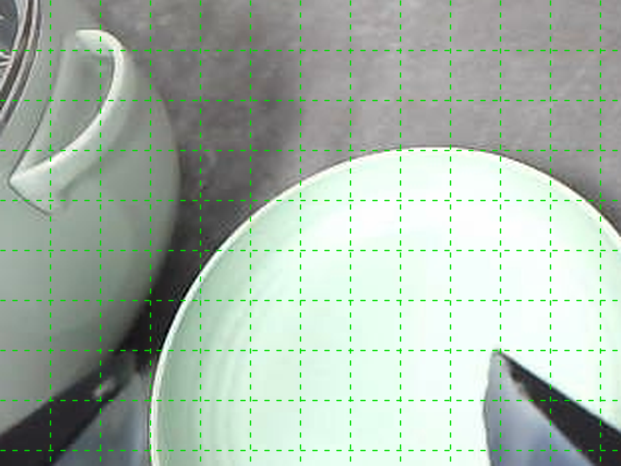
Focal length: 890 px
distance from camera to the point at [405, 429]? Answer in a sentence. In this image, the depth of the point at [405, 429] is roughly 13.6in.
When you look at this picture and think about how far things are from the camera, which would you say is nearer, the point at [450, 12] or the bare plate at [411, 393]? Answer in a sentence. In the depth comparison of the point at [450, 12] and the bare plate at [411, 393], the closer one is the bare plate at [411, 393].
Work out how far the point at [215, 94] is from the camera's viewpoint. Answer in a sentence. The point at [215, 94] sits 19.0in from the camera.
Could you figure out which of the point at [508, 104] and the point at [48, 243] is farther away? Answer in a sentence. In terms of distance to the camera, between the point at [508, 104] and the point at [48, 243] the larger belongs to the point at [508, 104].
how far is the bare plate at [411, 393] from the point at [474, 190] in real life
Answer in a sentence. The distance of the point at [474, 190] from the bare plate at [411, 393] is about 3.5in.
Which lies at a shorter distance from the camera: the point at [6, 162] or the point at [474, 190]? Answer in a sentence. Looking at the point at [6, 162] and the point at [474, 190], what sits nearer the lens is the point at [6, 162].
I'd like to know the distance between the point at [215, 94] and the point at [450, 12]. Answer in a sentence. Measured in 3D, the distance from the point at [215, 94] to the point at [450, 12] is 5.2in.
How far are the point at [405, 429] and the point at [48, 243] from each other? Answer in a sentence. Measured point to point, the point at [405, 429] and the point at [48, 243] are 6.0in apart.
